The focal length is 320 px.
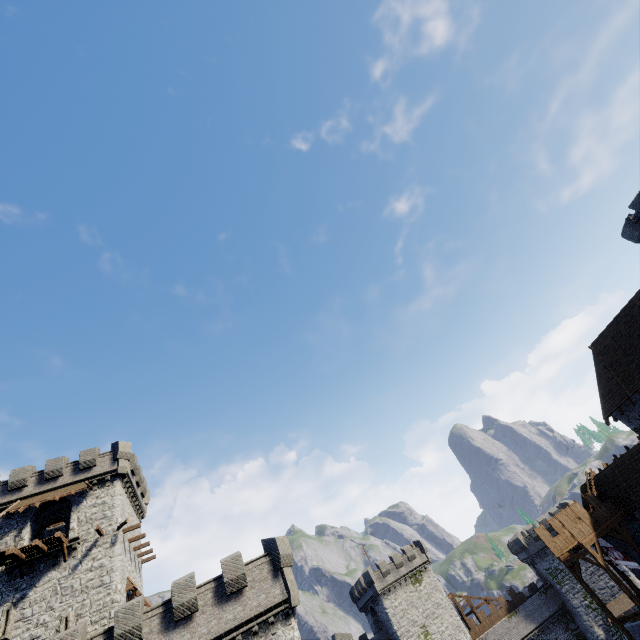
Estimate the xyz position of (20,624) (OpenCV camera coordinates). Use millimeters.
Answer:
(-20474, 20815, 21875)

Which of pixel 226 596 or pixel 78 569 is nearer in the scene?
pixel 226 596

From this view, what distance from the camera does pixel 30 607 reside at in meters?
22.6

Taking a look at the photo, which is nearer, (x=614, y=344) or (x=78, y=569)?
(x=78, y=569)

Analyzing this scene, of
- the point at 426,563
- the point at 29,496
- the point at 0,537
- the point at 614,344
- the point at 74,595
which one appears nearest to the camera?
the point at 74,595

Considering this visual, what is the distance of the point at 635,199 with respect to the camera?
82.7 feet

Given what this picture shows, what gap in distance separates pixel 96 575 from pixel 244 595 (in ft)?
43.0

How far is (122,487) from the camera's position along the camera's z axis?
30.2 metres

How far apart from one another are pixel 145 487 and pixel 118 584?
1293 cm

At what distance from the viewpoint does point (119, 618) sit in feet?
60.1

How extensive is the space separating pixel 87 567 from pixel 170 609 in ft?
34.7

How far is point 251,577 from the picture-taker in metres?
21.0

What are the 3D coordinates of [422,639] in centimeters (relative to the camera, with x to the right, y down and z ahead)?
(1413, 4406, 4412)

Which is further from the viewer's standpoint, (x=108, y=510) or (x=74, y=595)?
(x=108, y=510)

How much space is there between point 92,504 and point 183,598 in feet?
47.8

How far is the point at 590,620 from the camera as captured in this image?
45.2 m

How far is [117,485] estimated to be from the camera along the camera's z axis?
97.0ft

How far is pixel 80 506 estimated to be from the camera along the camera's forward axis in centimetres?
2780

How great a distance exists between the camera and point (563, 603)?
48.2 metres

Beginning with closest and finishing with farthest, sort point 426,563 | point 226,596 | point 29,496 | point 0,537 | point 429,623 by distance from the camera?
1. point 226,596
2. point 0,537
3. point 29,496
4. point 429,623
5. point 426,563

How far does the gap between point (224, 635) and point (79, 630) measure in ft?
26.0

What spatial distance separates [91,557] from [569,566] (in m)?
37.9

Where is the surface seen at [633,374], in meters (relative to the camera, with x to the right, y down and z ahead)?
(27.43, 4.77, 28.00)
